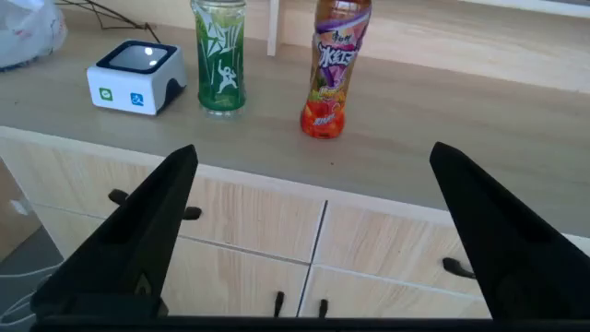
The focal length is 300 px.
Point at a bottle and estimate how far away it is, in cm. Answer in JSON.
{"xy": [219, 14], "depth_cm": 35.1}
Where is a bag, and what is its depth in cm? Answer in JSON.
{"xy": [33, 31], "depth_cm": 49.0}
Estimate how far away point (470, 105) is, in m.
0.579
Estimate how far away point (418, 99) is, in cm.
57.3
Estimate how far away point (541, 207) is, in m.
0.395
